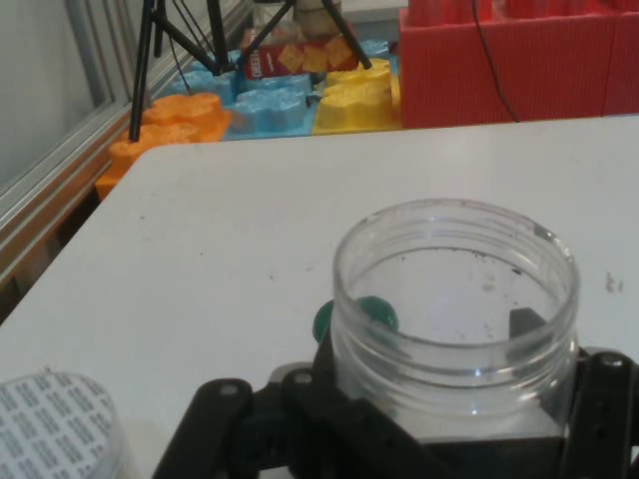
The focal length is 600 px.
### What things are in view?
A clear plastic jar held by a black gripper, a round lid with printed text, a small green object, a white table, a black tripod, a red box and large orange, blue and yellow blocks.

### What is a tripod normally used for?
It holds a camera or other equipment steady.

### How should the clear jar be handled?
Grip it gently around its sides, as squeezing too hard could crack or deform the thin plastic.

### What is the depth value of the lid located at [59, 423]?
Maybe 18.5 centimeters.

